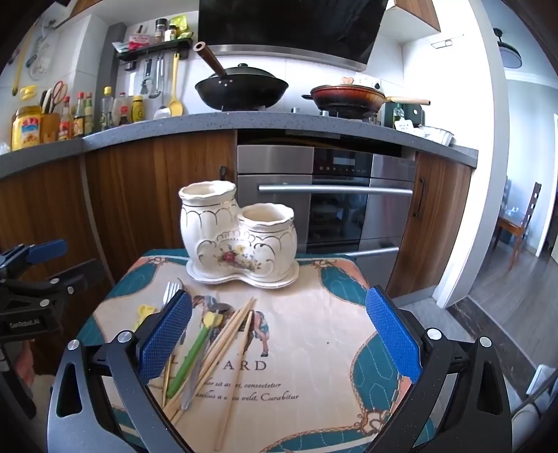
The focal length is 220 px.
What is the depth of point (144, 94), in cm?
75.2
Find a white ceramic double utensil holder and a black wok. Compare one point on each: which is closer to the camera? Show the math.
White ceramic double utensil holder: pixel (248, 244), depth ≈ 28.3 cm
Black wok: pixel (243, 87), depth ≈ 58.5 cm
Comparison: 28.3 < 58.5
Closer to the camera: white ceramic double utensil holder
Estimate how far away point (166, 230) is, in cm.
54.8
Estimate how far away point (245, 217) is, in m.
0.313
